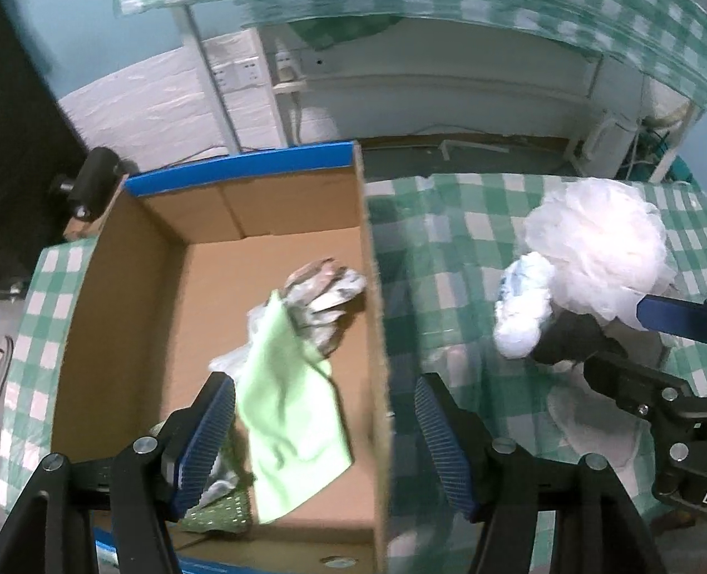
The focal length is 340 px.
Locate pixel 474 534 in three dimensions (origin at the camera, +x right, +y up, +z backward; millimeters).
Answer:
(97, -186, -197)

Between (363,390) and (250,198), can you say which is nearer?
(363,390)

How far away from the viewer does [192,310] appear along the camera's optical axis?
0.311 m

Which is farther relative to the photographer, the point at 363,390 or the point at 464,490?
the point at 363,390

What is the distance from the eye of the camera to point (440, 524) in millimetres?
209

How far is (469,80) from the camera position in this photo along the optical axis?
0.731 meters

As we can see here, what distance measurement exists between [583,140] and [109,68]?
1.348m

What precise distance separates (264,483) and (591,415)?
28.7cm

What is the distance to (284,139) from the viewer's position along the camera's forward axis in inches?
34.31

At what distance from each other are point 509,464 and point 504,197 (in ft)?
1.115

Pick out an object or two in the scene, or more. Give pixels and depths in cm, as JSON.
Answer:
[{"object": "light green cloth", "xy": [292, 414], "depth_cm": 24.5}, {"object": "cardboard box", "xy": [125, 303], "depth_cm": 25.9}, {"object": "green sparkly sponge", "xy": [219, 509], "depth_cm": 20.4}]

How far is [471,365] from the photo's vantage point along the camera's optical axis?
0.855 ft

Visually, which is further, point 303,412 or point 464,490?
point 303,412

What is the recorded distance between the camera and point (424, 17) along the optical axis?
0.289 m

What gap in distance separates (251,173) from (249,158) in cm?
1.7

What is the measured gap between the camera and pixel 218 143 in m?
0.887

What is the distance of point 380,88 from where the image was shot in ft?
2.514

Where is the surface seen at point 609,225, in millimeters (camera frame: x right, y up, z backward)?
(205, 48, -212)
